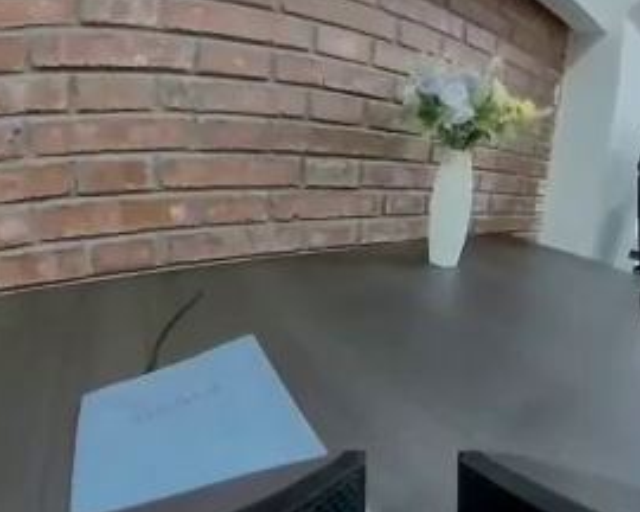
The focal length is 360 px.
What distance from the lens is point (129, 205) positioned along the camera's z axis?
0.529 m

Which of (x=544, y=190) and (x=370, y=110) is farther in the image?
(x=544, y=190)

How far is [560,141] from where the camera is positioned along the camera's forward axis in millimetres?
949

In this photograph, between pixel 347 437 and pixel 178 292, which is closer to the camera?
pixel 347 437

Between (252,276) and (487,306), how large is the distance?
1.143 ft

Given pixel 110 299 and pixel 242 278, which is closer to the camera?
pixel 110 299

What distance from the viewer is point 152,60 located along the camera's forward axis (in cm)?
49.2

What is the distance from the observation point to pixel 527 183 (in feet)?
3.156

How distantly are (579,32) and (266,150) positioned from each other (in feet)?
3.324

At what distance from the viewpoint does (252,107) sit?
0.575 metres

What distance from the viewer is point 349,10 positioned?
59.4cm

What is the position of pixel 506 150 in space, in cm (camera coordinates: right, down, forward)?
(49.5, -30.2, 87.6)

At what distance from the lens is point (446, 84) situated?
49.1 cm

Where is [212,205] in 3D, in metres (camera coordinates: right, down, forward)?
(-0.174, -0.082, 0.586)

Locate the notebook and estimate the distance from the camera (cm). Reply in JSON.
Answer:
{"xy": [186, 420], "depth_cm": 24.3}

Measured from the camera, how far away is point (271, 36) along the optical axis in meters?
0.554

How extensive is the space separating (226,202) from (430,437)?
0.485 metres

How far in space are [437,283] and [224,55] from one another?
1.597ft
